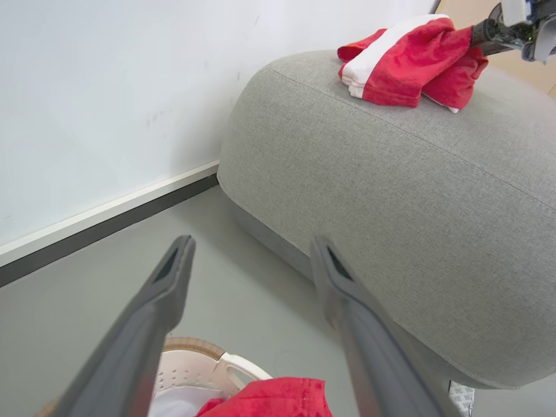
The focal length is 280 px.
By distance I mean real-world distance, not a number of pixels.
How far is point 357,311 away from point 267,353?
15.45 inches

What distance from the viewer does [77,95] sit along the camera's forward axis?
327mm

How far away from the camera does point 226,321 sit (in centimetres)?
43.5

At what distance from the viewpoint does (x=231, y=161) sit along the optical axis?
18.54 inches

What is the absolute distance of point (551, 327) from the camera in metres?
0.308

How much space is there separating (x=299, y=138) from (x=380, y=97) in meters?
0.106

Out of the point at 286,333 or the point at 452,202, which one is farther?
the point at 286,333

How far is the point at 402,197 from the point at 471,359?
228mm

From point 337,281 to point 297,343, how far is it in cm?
41.1

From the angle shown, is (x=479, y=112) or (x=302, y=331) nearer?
(x=479, y=112)

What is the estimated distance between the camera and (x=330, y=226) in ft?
1.329

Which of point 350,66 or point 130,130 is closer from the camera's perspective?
point 350,66

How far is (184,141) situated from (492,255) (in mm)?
494

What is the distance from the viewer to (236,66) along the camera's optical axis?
1.777 ft

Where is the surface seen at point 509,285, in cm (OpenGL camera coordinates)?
(24.5, -8.1, -31.4)

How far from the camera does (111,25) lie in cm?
32.0

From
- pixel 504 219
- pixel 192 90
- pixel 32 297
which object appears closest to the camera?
pixel 504 219

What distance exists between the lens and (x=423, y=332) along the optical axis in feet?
1.276

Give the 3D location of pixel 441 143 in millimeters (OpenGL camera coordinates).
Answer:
(182, 72, -337)

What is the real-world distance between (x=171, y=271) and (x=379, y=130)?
0.332m

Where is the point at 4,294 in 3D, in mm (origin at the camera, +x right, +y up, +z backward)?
(-396, -125, -348)

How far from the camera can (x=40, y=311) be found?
34.9 centimetres

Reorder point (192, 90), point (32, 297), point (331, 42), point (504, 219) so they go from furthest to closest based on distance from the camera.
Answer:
point (331, 42) → point (192, 90) → point (32, 297) → point (504, 219)
